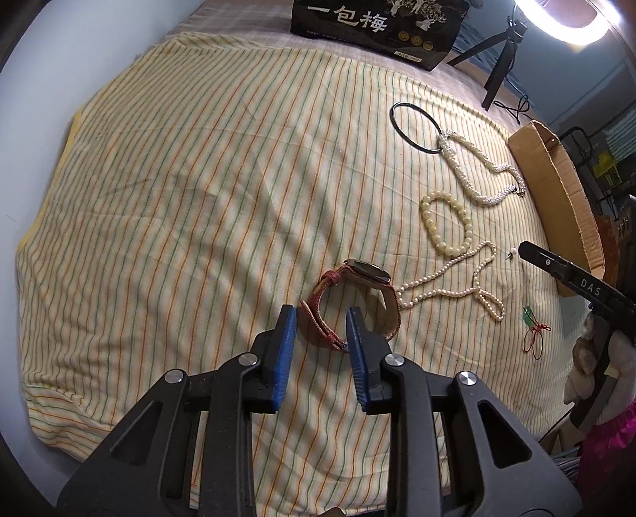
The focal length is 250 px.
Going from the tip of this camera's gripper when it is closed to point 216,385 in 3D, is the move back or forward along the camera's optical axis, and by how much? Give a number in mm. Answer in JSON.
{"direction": "back", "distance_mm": 73}

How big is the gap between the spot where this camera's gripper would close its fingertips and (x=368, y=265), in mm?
43

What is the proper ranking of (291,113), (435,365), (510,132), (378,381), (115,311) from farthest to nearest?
(510,132)
(291,113)
(435,365)
(115,311)
(378,381)

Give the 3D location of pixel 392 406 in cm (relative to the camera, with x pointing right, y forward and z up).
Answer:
(2.2, 6.0, -4.7)

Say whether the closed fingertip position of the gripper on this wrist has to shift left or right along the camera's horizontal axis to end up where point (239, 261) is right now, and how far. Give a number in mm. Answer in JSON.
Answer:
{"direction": "left", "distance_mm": 50}

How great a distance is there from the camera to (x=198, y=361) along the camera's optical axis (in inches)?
5.08

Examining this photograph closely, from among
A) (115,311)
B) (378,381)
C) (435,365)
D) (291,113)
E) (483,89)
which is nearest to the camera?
(378,381)

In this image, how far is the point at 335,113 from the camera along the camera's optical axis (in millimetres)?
203

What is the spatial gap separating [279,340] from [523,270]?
27.9 centimetres

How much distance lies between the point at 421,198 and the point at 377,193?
1.80 inches

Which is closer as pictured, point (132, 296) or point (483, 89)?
point (132, 296)

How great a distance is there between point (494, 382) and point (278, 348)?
225 millimetres

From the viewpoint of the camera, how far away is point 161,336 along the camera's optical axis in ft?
0.42

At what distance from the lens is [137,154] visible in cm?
15.1

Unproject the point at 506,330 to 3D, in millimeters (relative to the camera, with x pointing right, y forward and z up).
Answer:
(188, 183, -80)

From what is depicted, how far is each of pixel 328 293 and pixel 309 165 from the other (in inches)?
3.77

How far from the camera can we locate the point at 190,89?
0.17 meters

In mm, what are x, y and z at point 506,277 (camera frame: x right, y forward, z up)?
(194, 198, -28)

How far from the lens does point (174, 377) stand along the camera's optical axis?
5.8cm

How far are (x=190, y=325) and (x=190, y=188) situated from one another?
0.09m

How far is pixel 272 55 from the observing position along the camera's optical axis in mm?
207

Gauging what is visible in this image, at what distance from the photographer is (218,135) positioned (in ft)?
0.56

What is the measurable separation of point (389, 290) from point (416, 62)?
1.176 ft

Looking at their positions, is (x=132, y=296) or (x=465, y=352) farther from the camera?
(x=465, y=352)

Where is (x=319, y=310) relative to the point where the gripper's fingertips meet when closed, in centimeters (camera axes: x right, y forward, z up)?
(0.1, 2.5, -0.4)

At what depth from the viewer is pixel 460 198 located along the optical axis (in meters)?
0.21
